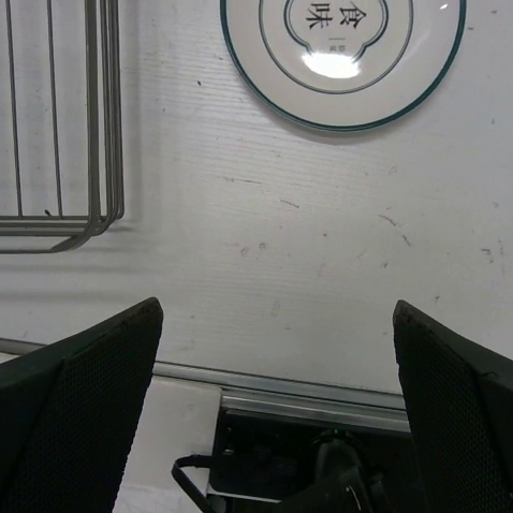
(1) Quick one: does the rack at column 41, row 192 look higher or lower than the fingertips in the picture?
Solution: higher
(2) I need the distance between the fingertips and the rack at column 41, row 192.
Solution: 0.279 m
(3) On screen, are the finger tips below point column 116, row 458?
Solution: no
